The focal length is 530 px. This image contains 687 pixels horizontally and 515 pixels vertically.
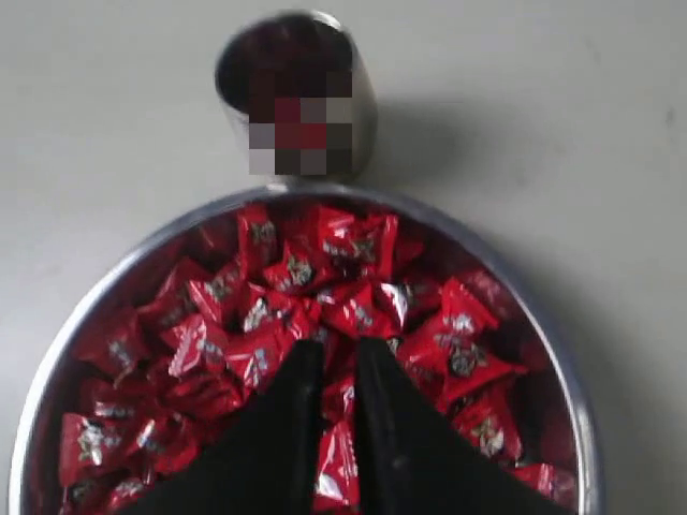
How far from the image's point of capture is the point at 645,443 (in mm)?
217

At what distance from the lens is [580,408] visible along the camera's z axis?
0.626ft

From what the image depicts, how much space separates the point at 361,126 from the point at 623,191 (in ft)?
0.436

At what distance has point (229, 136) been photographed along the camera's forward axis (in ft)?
1.066

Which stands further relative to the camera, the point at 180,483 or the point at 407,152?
the point at 407,152

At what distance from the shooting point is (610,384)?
228mm

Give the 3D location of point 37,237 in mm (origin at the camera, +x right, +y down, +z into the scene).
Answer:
(-182, 1, 319)

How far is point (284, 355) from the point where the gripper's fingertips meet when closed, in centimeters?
11.4

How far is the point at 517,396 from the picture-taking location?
0.728ft

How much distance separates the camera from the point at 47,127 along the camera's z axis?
35.9 centimetres

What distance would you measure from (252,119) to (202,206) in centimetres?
5.6

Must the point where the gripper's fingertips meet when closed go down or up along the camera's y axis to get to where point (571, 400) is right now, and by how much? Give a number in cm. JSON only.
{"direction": "down", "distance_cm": 2.8}

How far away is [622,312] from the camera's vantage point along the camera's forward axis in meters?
0.239

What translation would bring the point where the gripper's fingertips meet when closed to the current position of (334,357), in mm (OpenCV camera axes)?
(-3, 23, 116)

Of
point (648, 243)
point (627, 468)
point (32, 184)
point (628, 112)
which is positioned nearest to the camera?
point (627, 468)

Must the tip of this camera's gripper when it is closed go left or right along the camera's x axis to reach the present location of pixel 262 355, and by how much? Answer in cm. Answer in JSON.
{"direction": "left", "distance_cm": 3.4}

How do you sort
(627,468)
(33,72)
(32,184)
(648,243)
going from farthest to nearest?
(33,72) > (32,184) > (648,243) > (627,468)

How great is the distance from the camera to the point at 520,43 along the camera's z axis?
0.314 metres

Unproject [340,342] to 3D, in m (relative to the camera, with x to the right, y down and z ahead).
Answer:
(0.000, 0.049, 0.241)

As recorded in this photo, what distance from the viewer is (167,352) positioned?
0.841ft

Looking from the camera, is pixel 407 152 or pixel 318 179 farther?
pixel 407 152

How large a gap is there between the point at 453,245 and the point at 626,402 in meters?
0.097

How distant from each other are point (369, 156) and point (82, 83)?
0.719ft

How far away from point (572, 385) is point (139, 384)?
179mm

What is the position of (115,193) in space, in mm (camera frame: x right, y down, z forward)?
(-137, -25, 323)

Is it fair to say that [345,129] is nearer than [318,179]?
Yes

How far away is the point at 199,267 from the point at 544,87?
21.2 centimetres
